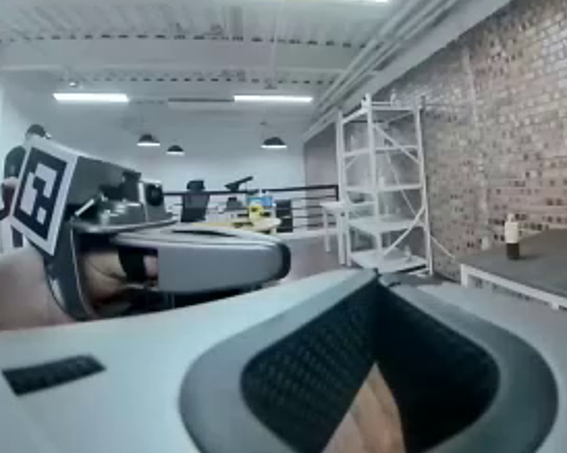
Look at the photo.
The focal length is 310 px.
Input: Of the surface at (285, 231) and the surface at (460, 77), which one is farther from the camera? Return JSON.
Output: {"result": "surface at (285, 231)"}
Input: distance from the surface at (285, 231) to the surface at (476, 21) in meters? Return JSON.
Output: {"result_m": 4.64}
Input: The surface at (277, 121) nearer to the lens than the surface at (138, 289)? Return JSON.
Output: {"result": false}
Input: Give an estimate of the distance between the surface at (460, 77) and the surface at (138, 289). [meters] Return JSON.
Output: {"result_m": 2.73}
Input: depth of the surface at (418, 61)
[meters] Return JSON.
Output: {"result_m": 2.70}
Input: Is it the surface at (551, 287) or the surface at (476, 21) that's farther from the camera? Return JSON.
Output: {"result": "surface at (476, 21)"}
